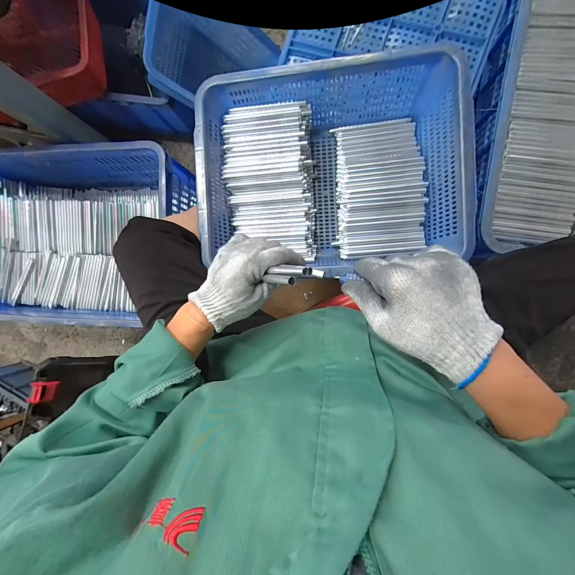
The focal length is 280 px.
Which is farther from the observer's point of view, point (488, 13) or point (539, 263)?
point (488, 13)

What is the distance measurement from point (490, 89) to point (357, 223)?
46.4 cm

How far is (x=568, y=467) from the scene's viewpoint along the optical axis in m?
0.185

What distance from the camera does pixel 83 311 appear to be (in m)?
0.763

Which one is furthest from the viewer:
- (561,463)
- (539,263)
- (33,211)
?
(33,211)

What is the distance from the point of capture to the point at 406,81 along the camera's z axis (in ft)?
1.608

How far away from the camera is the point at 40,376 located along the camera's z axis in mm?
632

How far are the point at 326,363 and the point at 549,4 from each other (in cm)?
79.1

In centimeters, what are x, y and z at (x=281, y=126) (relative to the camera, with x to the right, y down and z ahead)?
(-1.0, -30.0, 51.2)

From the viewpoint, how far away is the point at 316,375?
0.304 metres

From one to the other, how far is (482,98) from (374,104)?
311 millimetres

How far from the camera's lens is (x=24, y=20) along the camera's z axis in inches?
29.45

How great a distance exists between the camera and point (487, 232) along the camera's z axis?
0.533 metres

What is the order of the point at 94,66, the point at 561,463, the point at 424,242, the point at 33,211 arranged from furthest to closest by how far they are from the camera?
the point at 33,211 → the point at 94,66 → the point at 424,242 → the point at 561,463

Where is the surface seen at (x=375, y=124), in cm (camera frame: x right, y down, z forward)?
(17.6, -32.5, 54.9)

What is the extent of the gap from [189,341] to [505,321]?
16.20 inches

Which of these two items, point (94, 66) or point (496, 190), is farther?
point (94, 66)

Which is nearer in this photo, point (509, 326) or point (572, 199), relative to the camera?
point (509, 326)

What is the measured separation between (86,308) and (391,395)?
0.829 m

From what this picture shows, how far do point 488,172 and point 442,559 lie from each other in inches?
25.03

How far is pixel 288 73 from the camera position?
464mm

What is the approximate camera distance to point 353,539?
13.7 cm

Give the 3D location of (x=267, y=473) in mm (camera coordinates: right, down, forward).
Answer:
(-13, 122, 180)
